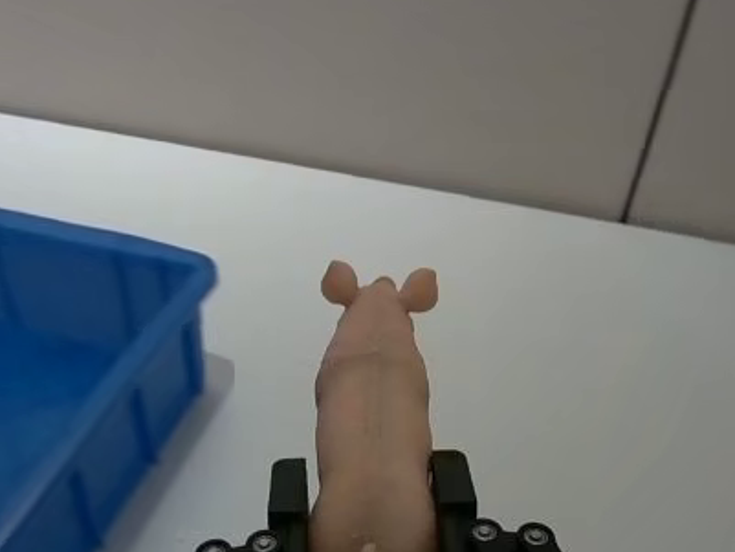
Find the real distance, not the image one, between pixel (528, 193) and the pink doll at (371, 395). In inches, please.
around 15.9 inches
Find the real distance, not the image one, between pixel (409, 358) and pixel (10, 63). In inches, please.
around 21.3 inches
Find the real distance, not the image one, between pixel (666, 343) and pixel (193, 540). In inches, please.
around 11.2 inches
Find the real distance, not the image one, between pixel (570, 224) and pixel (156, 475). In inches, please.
around 13.1 inches
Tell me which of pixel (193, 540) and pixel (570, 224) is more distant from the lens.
pixel (570, 224)
